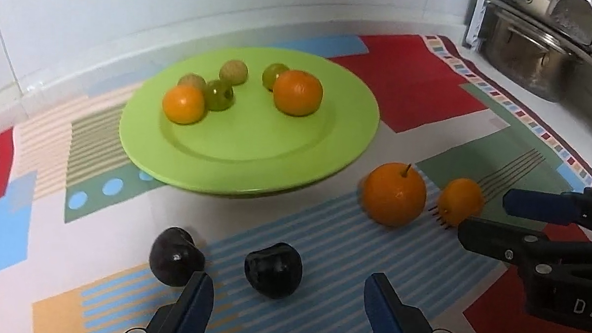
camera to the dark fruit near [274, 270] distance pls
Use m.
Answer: 0.139
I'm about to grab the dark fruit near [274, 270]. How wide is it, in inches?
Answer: 1.1
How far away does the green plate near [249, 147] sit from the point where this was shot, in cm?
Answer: 22.0
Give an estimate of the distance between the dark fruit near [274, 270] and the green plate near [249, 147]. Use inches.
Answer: 4.3
